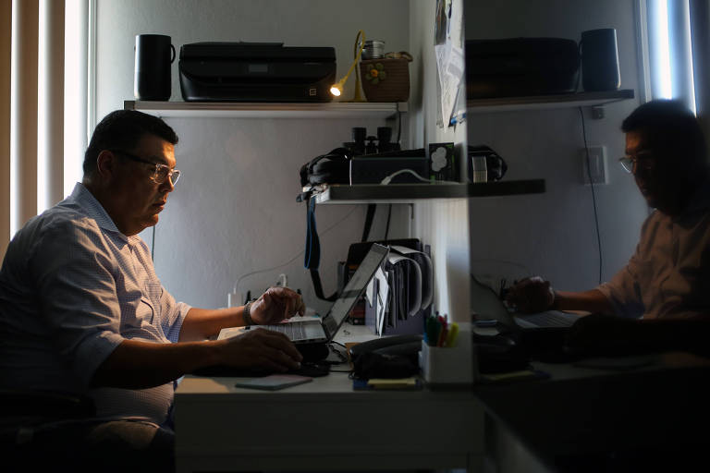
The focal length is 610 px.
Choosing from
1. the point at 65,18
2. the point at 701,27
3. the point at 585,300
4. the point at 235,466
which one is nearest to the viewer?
the point at 701,27

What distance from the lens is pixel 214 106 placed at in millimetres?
2373

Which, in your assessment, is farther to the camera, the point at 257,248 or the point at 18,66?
the point at 257,248

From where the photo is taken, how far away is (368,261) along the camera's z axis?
1774 mm

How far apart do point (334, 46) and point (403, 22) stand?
32 cm

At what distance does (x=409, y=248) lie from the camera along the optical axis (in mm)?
2070

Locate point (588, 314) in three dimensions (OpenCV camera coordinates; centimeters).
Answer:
(35, 12, 91)

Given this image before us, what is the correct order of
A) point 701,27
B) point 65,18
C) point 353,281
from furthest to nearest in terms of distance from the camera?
1. point 65,18
2. point 353,281
3. point 701,27

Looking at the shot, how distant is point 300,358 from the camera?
4.60 feet

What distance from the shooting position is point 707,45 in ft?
1.99

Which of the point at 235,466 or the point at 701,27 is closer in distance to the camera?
the point at 701,27

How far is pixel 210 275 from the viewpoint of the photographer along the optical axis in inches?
104

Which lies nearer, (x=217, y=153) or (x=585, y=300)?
(x=585, y=300)

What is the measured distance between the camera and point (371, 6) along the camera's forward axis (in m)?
2.68

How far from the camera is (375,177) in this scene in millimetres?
1575

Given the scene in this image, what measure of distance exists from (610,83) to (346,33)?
1985mm

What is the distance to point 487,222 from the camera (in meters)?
1.19

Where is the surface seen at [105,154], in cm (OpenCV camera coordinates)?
(-69, -23, 169)

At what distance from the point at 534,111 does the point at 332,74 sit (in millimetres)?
1397

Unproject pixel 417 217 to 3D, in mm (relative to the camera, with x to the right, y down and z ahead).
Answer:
(236, -72, 2314)

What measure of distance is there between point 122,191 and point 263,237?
99 cm

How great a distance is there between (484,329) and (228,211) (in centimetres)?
166

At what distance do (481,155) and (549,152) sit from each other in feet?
0.80
